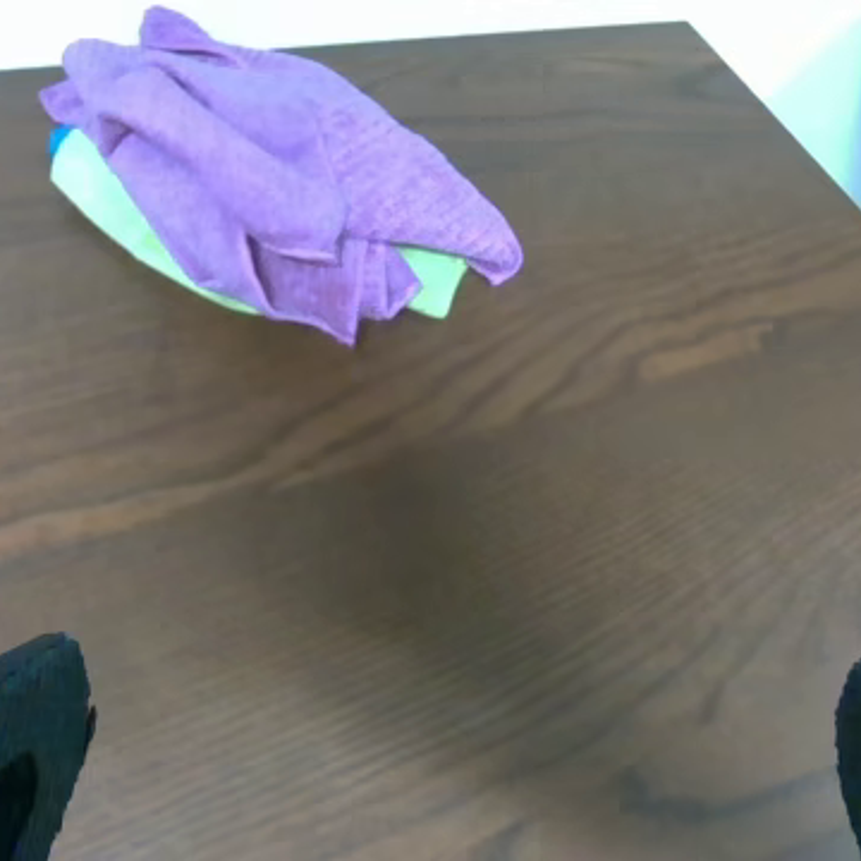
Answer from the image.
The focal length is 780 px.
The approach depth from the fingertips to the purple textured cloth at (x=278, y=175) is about 12.3 inches.
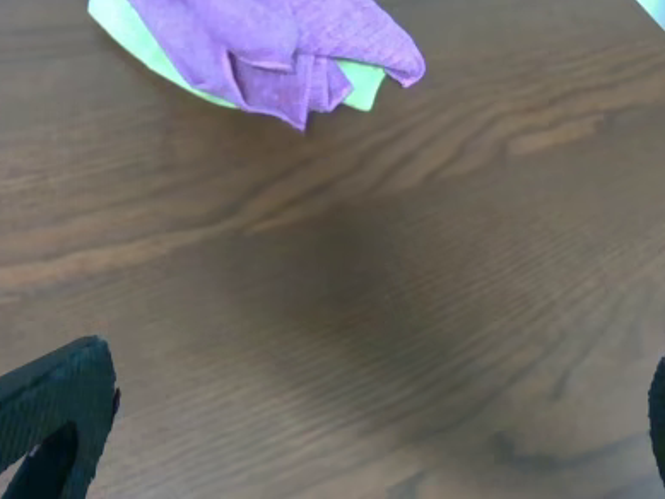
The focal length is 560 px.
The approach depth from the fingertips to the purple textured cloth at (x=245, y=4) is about 12.3 inches.
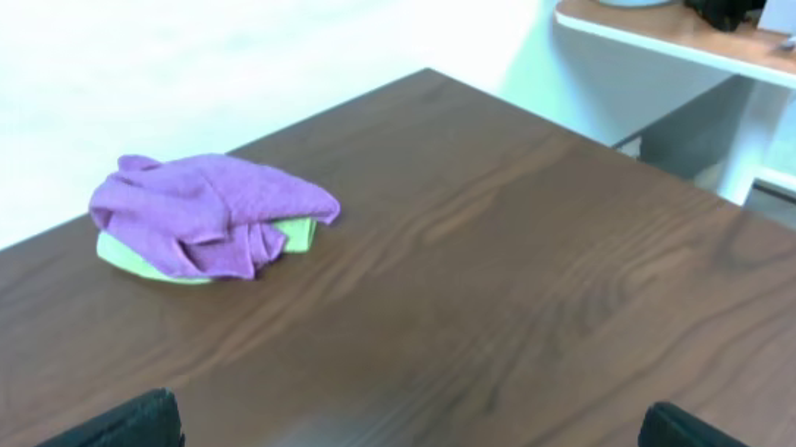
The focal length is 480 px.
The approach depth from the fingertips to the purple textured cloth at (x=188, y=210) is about 13.6 inches.
